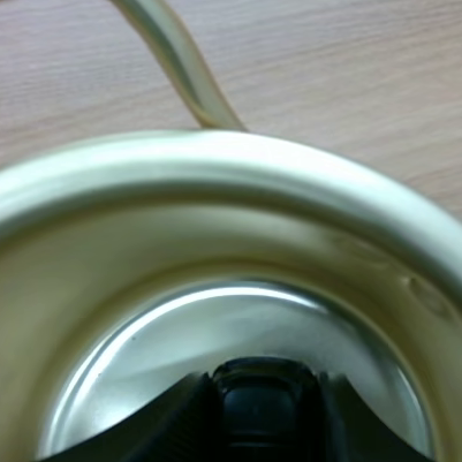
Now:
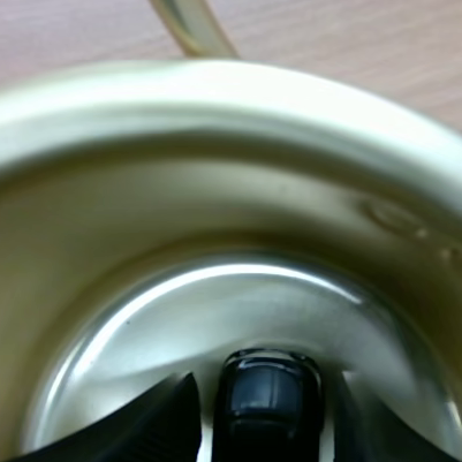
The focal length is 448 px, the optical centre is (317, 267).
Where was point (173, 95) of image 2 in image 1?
[189, 154]
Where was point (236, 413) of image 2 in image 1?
[231, 416]
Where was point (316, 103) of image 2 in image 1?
[302, 163]
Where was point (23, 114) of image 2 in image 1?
[68, 167]
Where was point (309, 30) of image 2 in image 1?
[297, 83]
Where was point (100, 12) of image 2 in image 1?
[114, 62]
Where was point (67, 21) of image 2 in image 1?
[84, 70]
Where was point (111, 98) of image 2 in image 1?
[139, 156]
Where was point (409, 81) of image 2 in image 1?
[384, 128]
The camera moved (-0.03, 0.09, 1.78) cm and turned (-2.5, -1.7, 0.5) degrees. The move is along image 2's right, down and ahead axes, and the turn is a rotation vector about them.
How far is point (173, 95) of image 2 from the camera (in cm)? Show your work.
Match in image 1: (189, 154)
Lens distortion: small
Corrected for the turn = (189, 154) rotated by (2.5, 1.7, -0.5) degrees = (201, 135)
Disparity in y = 135 - 95 = 40 px
Pixels from centre = 135 - 267 = -132 px
Depth = (focal length * move down - pixels from centre * move ahead) / disparity = (448 * 0.09 - (-132) * 1.78) / 40 = (40.32 - (-234.96)) / 40 = 275.28 / 40 = 6.9 cm
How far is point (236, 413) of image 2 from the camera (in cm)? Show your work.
Match in image 1: (231, 416)
Lens distortion: small
Corrected for the turn = (231, 416) rotated by (2.5, 1.7, -0.5) degrees = (247, 395)
Disparity in y = 395 - 413 = -18 px
Pixels from centre = 395 - 267 = 128 px
Depth = (focal length * move down - pixels from centre * move ahead) / disparity = (448 * 0.09 - 128 * 1.78) / (-18) = (40.32 - 227.84) / (-18) = -187.52 / (-18) = 10.4 cm
